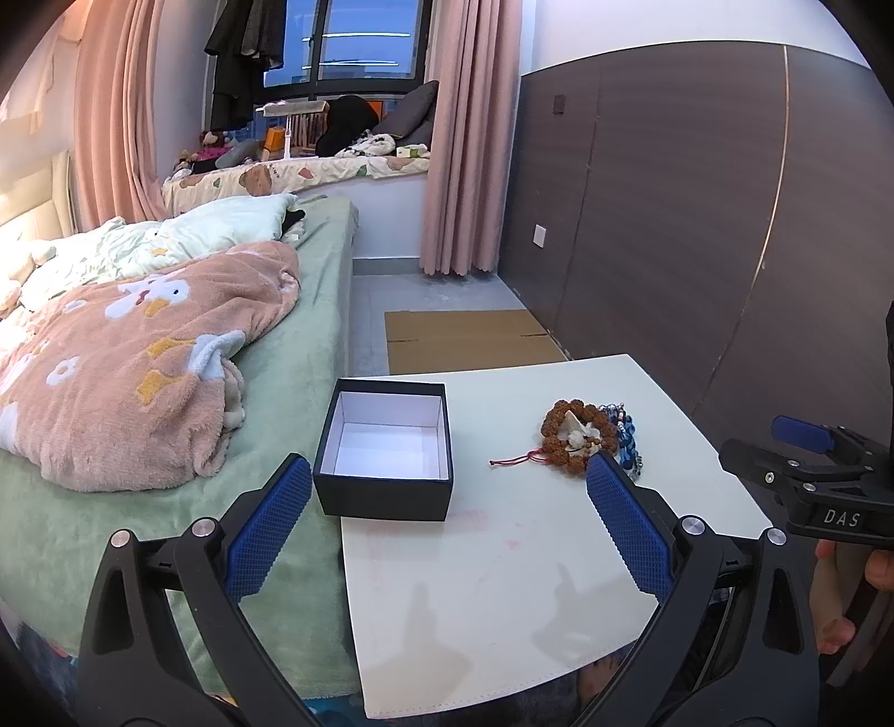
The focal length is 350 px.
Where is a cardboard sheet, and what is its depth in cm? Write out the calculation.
Pixel: (445, 339)
Edge pixels: (387, 343), (548, 334)
Size in the image = sqrt((548 - 387)**2 + (343 - 334)**2) = 161 px
True size ~ 68.7 cm
Distance = focal length * true size / size in the image = 350 * 68.7 / 161 = 149.3 cm
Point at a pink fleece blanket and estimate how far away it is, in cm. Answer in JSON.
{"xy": [153, 369], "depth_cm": 27.1}
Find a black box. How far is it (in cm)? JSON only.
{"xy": [383, 463], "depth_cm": 31.7}
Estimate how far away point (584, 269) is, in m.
1.172
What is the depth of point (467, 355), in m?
1.285
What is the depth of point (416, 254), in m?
1.880
